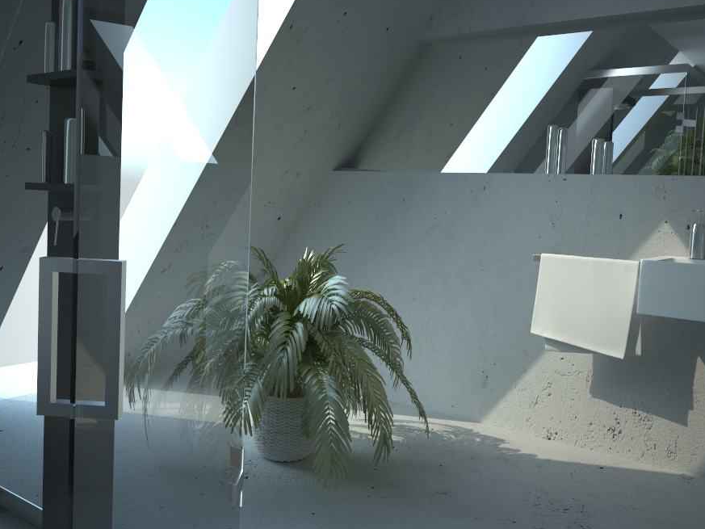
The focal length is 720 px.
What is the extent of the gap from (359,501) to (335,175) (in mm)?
1986

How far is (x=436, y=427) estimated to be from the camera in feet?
11.3

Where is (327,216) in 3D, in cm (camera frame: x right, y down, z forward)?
(-14, -27, 407)

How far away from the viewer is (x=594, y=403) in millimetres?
3236

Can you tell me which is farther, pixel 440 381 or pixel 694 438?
pixel 440 381

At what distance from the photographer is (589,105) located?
3.30 meters

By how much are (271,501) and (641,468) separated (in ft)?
5.19

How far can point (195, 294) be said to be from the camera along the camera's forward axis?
1.13 m

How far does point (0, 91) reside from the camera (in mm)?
2273

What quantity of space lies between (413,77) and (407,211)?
2.40 ft

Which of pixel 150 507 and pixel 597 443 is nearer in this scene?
pixel 150 507

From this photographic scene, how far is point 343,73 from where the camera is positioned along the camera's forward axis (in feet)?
11.4

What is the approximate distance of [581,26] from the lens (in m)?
3.30

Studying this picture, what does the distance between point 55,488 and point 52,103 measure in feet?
3.62

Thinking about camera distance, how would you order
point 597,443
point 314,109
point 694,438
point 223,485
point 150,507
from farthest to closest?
point 314,109 > point 597,443 > point 694,438 > point 223,485 > point 150,507

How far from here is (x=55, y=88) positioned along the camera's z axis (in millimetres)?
1981

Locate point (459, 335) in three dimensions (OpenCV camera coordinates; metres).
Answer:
(0.54, 0.35, 3.61)

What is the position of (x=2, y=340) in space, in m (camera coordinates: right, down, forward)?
(-1.15, 0.25, 2.32)

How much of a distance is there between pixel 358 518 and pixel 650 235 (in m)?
1.70

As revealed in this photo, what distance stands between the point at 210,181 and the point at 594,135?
254 centimetres

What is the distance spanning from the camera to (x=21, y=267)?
7.35 feet

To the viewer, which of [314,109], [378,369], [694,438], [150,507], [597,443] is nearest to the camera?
[150,507]
